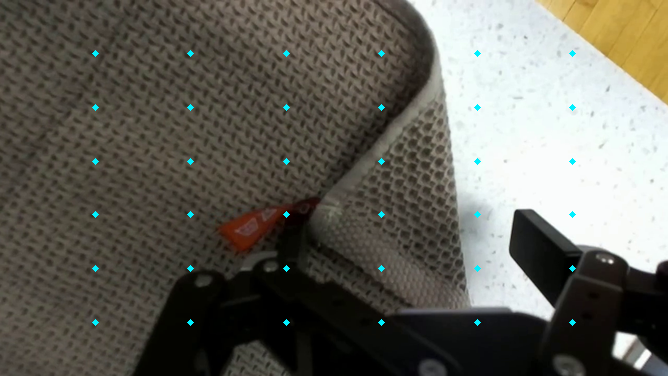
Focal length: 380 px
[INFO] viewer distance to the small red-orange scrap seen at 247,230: 153 mm
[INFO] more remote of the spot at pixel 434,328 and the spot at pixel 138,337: the spot at pixel 138,337
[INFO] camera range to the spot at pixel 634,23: 1091 mm
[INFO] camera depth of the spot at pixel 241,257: 158 mm
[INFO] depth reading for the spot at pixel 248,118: 150 mm
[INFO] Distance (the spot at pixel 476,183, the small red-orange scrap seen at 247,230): 102 mm
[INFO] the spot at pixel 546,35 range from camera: 165 mm
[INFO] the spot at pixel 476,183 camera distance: 172 mm
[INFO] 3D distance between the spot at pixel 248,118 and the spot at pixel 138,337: 102 mm
